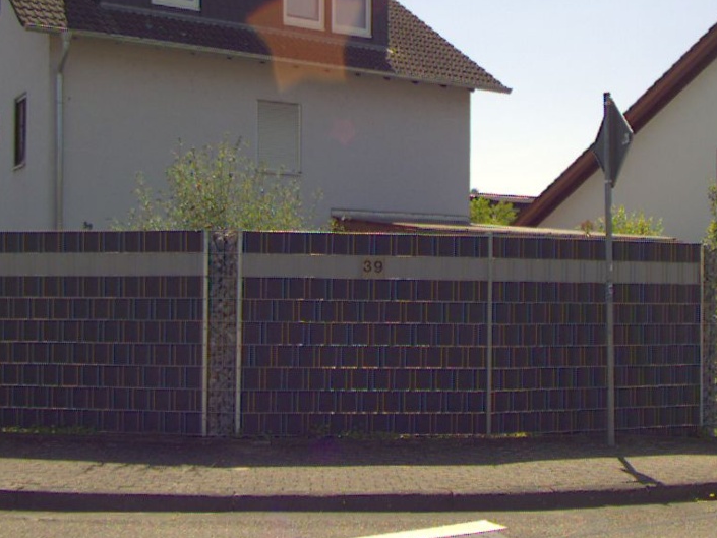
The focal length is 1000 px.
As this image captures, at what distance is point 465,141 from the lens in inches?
852

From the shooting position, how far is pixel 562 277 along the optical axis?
9.84 meters

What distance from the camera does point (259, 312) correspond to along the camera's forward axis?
9161mm

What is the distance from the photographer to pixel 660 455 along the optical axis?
8511 mm

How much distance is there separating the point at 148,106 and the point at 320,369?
9.98m

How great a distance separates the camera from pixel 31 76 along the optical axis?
17.4 m

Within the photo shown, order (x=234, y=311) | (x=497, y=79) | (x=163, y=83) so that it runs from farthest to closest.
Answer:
1. (x=497, y=79)
2. (x=163, y=83)
3. (x=234, y=311)

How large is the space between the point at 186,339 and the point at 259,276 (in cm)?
87

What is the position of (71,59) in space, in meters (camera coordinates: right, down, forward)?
(-4.94, -3.45, 17.11)

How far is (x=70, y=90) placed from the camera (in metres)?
17.1

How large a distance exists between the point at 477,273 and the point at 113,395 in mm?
3573

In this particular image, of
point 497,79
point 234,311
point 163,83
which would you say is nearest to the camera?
point 234,311

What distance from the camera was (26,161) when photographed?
1757 centimetres

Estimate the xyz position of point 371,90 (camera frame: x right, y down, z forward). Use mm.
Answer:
(237, -3493, 20405)

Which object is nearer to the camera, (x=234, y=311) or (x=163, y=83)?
(x=234, y=311)

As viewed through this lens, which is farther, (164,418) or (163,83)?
(163,83)

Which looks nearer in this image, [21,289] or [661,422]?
[21,289]

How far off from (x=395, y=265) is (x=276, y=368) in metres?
1.44

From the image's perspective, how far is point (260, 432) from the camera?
9034 mm

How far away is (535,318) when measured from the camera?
973 cm

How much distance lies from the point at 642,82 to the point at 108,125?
620 inches

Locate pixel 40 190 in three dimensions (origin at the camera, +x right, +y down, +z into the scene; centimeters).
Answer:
(-542, -127, 1685)

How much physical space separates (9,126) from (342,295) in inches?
472
